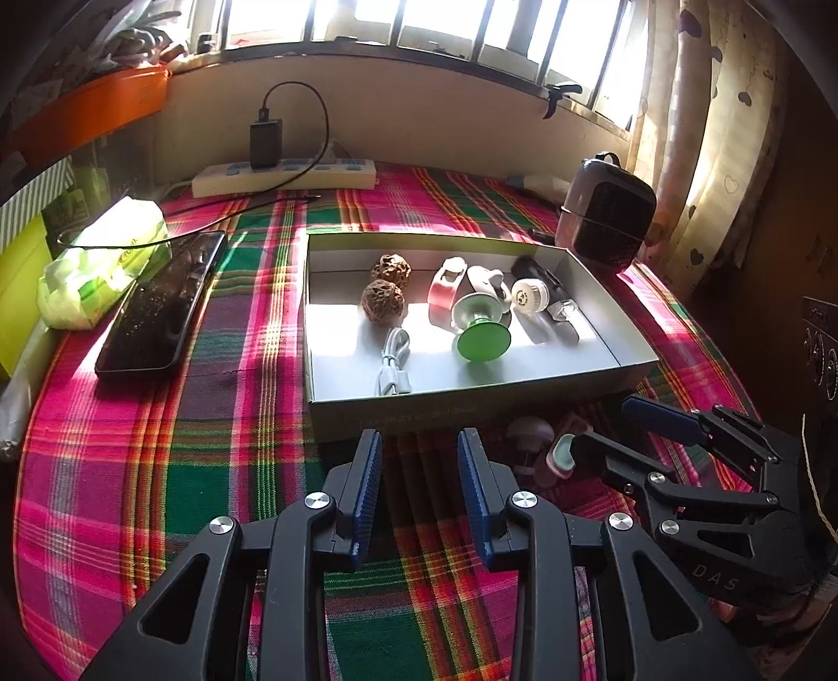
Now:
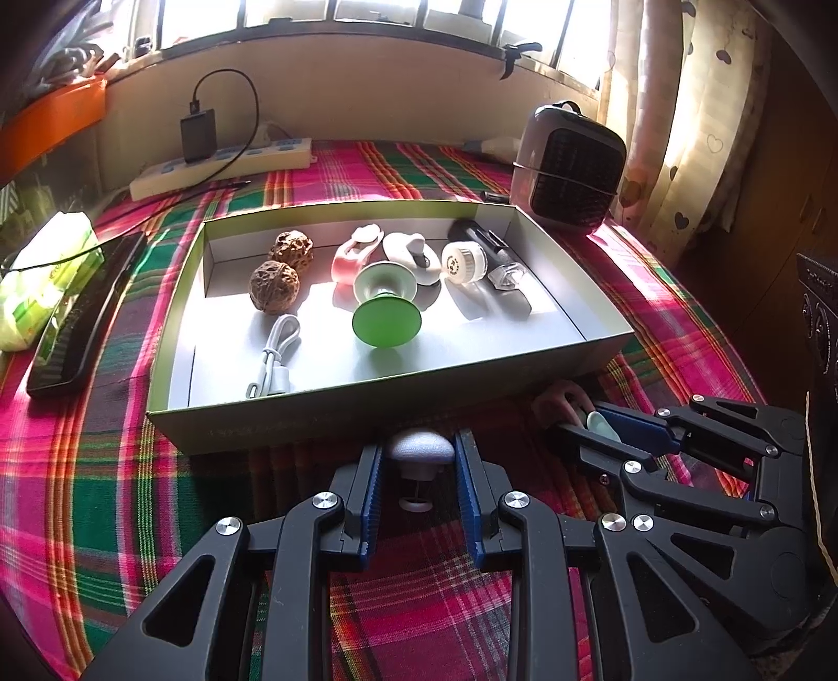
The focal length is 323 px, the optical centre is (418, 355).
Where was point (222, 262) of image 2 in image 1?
[318, 273]
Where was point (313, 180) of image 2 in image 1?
[382, 203]
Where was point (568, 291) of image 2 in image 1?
[607, 324]
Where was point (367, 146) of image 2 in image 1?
[421, 173]
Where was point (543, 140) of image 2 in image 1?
[590, 190]
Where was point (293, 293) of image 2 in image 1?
[402, 309]
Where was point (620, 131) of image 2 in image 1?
[649, 178]
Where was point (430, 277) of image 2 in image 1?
[505, 307]
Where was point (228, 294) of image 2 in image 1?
[332, 302]
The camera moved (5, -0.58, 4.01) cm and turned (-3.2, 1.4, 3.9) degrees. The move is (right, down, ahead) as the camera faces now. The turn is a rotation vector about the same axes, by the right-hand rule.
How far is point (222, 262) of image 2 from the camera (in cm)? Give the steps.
In image 1: (318, 273)
Lens distortion: too large to triangulate
Estimated depth ≈ 19.1 cm
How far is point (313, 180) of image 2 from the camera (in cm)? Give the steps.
In image 1: (382, 203)
Lens distortion: too large to triangulate
Estimated depth ≈ 30.2 cm
